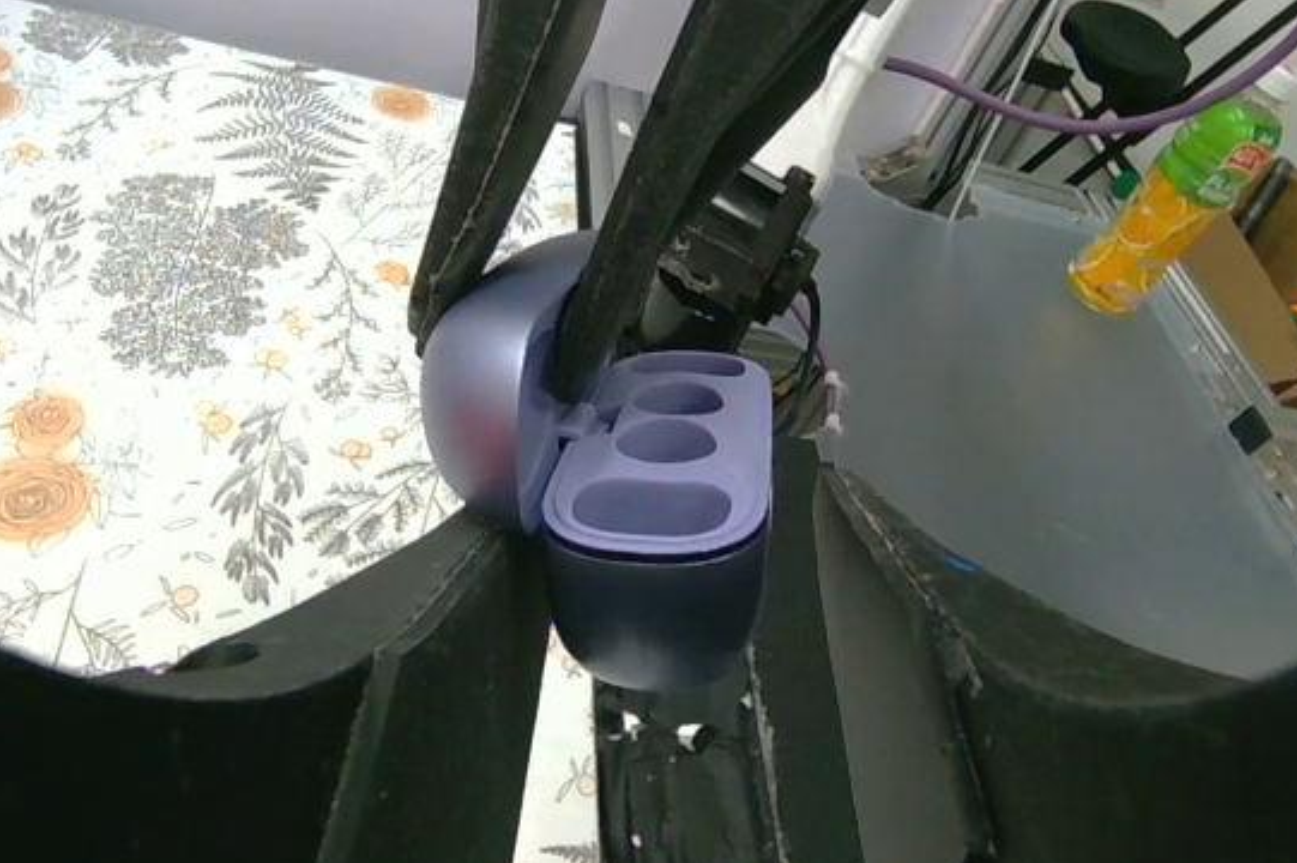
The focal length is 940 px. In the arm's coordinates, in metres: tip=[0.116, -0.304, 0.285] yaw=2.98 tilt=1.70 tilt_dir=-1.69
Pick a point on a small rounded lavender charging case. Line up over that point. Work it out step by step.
Small rounded lavender charging case: at (643, 485)
Going straight down, the gripper lands at: (687, 481)
Offset right in the image: about -0.012 m
Offset up in the image: about -0.024 m
Image right, in the arm's axes = (cos(yaw), sin(yaw)) = (cos(2.98), sin(2.98)) = (-0.987, 0.161)
Image up, in the arm's axes = (-sin(yaw), cos(yaw)) = (-0.161, -0.987)
Move = offset right * image right + offset up * image up = -0.012 * (-0.987, 0.161) + (-0.024) * (-0.161, -0.987) = (0.016, 0.022) m
Target = tip + move = (0.116, -0.304) + (0.016, 0.022) = (0.132, -0.282) m
Distance to move = sqrt(0.016^2 + 0.022^2) = 0.027 m
Lined up before the move (within 0.02 m)? 0.027 >= 0.02, so no
